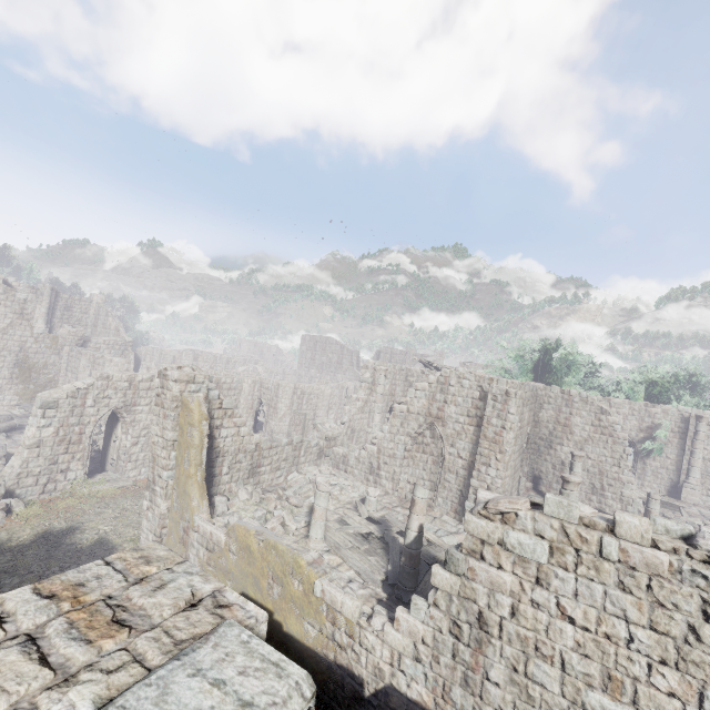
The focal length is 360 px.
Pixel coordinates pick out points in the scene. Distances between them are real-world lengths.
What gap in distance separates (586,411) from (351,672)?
21.0 metres

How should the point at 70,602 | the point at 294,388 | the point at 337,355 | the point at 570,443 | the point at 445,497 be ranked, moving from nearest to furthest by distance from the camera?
the point at 70,602, the point at 445,497, the point at 570,443, the point at 294,388, the point at 337,355

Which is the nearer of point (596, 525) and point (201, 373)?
point (596, 525)

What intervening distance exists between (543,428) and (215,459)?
20.6 m

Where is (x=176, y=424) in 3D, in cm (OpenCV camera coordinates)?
(-659, 257, 1314)

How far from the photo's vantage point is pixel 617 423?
2161 cm

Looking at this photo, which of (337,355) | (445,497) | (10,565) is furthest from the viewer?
(337,355)

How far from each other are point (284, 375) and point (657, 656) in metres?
52.3

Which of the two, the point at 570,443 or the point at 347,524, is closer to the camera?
the point at 347,524

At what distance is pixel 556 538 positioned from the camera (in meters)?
6.32

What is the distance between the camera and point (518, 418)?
640 inches

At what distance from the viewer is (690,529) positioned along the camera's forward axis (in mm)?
5672

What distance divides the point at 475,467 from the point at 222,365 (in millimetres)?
42899

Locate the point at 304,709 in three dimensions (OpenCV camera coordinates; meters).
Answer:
(-0.24, 1.67, 1.67)

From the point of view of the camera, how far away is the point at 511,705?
6430 millimetres

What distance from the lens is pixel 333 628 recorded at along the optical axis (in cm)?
863

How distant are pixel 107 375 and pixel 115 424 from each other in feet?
10.9

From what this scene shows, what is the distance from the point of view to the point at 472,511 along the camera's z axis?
23.9 ft

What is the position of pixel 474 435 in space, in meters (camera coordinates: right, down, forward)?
(5.63, 3.79, 16.75)

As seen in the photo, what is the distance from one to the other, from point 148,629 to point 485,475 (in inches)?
630

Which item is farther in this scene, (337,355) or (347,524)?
(337,355)

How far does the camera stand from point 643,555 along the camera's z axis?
561 cm

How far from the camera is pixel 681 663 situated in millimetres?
5281
